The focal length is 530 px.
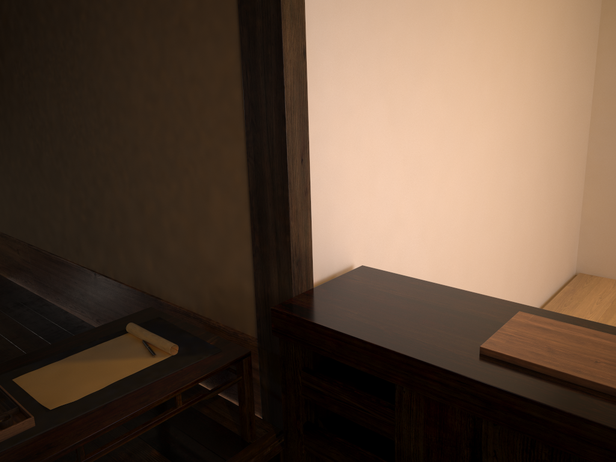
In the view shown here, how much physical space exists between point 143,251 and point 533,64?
2.45 m

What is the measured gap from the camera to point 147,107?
2.09 meters

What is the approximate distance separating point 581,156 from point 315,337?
3499mm

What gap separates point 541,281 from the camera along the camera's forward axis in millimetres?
3868

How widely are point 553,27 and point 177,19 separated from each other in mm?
2506

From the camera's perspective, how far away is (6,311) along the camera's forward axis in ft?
9.89

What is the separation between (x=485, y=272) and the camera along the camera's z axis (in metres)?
3.04

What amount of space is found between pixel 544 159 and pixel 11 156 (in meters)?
3.33

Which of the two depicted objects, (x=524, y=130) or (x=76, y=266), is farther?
(x=524, y=130)

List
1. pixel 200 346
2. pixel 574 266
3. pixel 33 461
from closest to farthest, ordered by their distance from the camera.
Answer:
pixel 33 461
pixel 200 346
pixel 574 266

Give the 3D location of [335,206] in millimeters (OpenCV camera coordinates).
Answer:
(100, -34, 1898)

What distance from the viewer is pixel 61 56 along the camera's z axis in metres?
2.47

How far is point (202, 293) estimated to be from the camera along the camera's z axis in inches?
82.7

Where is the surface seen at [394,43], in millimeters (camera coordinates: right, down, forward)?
(332, -658, 2035)

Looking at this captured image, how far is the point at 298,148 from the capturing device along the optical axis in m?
1.66

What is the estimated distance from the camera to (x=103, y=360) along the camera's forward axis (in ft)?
5.75

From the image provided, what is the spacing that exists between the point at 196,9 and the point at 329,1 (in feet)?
1.47

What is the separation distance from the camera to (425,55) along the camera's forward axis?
2.21 metres

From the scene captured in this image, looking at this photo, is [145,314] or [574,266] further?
[574,266]

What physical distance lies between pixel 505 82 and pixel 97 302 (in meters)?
2.43

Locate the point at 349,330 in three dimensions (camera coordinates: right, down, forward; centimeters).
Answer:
(12, 32, 149)

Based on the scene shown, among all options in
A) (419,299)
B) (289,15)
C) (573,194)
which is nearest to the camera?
(289,15)

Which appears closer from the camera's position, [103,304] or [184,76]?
[184,76]
